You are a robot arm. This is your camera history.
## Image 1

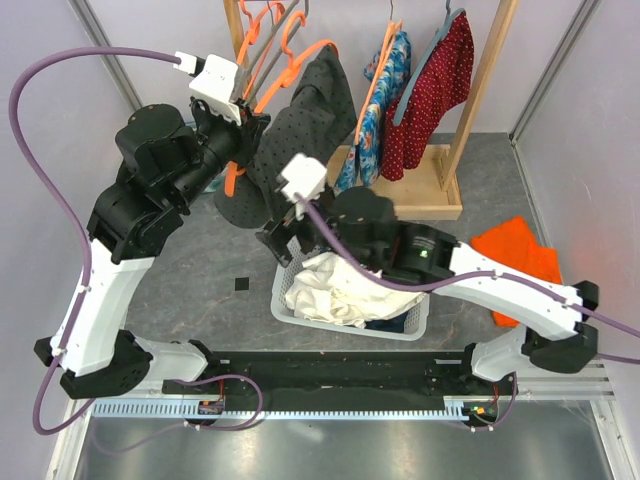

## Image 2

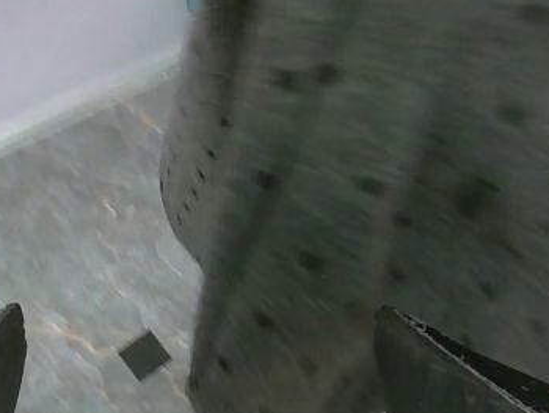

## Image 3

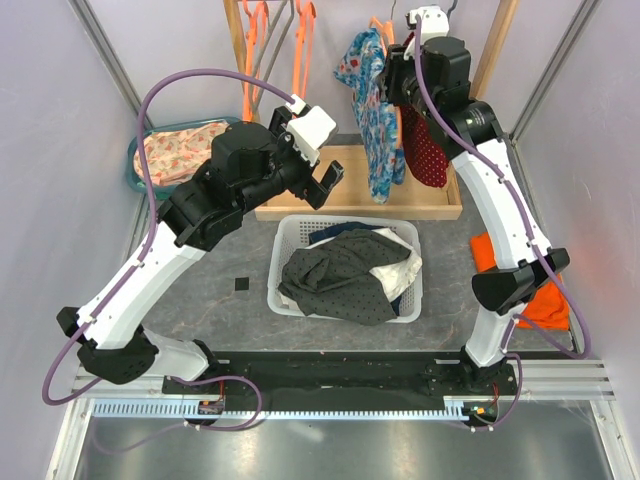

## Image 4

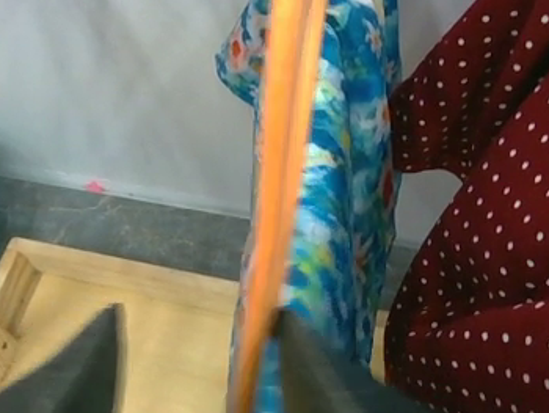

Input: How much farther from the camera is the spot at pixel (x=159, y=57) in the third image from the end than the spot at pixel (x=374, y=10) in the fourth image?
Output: 45.7 centimetres
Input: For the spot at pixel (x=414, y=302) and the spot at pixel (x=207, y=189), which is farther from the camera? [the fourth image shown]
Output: the spot at pixel (x=207, y=189)
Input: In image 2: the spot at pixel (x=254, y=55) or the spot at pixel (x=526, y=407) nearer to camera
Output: the spot at pixel (x=526, y=407)
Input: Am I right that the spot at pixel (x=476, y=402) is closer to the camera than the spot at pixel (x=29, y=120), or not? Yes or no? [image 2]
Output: yes
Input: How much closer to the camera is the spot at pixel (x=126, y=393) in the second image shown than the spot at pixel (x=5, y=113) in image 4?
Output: 11.4 centimetres
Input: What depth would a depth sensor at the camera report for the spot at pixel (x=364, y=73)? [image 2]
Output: 13.1 centimetres
